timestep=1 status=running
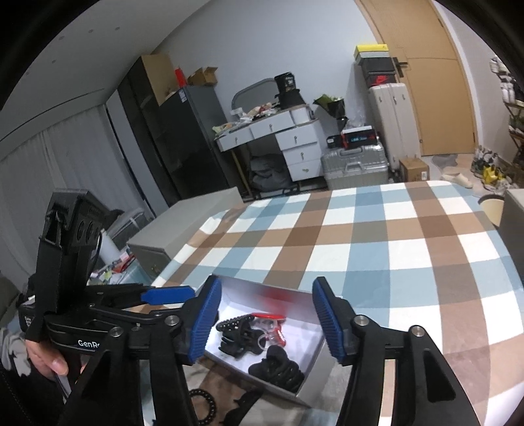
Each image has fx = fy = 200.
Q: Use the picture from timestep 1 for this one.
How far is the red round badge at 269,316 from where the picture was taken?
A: 211 mm
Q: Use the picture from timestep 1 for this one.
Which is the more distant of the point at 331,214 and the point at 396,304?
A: the point at 331,214
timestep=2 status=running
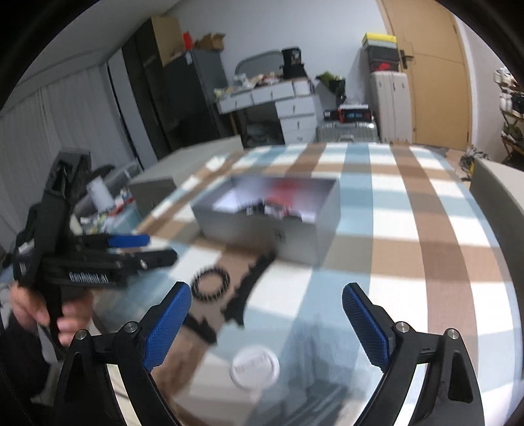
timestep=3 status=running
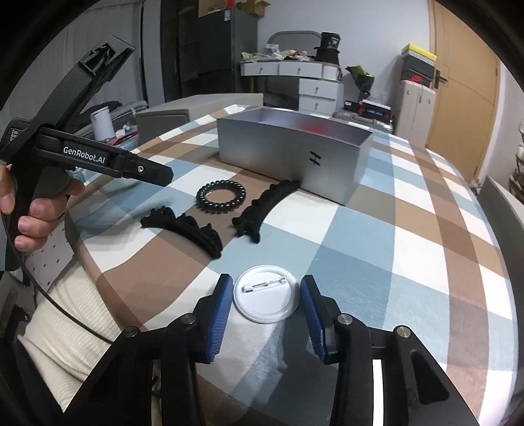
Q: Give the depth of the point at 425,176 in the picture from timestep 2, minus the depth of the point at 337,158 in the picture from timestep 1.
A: -979 mm
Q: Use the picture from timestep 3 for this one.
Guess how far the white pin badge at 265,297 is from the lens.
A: 120 mm
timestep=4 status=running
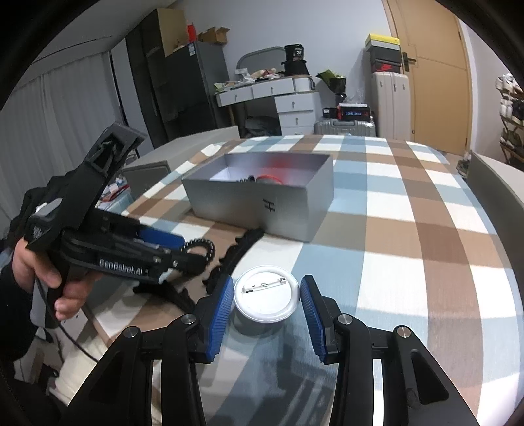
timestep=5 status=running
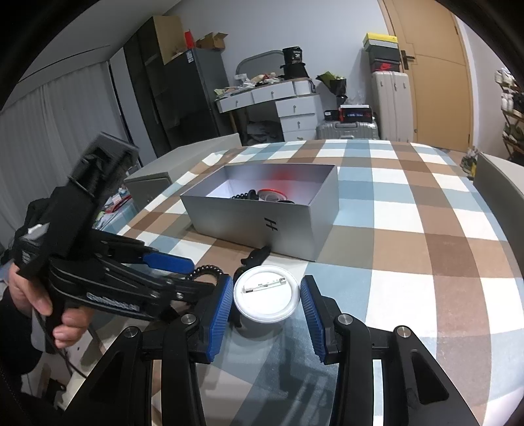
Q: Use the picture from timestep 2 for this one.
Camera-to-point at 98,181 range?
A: 914 mm
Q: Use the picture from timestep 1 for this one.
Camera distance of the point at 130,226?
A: 1484 mm
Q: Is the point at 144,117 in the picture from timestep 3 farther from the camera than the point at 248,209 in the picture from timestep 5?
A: yes
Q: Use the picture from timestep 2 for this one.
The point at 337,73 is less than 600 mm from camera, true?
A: no
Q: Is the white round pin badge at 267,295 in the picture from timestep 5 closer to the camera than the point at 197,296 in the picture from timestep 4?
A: yes
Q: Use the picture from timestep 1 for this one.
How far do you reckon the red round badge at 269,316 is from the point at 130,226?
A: 1757 mm
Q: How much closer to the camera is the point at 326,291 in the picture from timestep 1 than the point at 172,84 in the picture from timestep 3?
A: 1902 mm
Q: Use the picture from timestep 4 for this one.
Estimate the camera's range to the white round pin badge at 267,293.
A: 123 mm
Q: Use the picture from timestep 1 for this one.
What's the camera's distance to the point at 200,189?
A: 2301 mm
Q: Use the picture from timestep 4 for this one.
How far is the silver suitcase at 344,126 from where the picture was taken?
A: 1255 mm
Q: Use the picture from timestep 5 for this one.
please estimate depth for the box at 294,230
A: 181 mm
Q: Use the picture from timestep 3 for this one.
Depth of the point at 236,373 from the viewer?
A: 86 mm
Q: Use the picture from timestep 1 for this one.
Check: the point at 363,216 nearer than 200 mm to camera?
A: no
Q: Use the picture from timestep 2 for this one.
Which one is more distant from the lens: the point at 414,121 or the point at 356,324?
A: the point at 414,121
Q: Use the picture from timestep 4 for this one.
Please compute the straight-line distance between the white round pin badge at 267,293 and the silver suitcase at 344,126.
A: 1476 mm
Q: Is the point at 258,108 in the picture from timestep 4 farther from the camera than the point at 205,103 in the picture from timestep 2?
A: yes
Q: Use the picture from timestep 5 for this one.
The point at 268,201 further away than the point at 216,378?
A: yes
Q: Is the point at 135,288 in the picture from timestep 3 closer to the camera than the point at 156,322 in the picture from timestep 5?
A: yes
